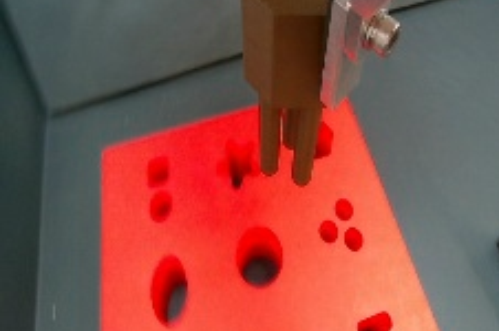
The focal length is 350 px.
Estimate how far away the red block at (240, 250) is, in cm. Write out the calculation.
True size ≈ 23.4 cm
Endpoints: (102, 250), (405, 250)
Size in pixels = 405 - 102 = 303 px
Distance = focal length × true size / size in pixels = 350 × 23.4 / 303 = 27.0 cm
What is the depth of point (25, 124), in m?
0.34
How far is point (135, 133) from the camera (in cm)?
37.2
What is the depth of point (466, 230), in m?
0.33
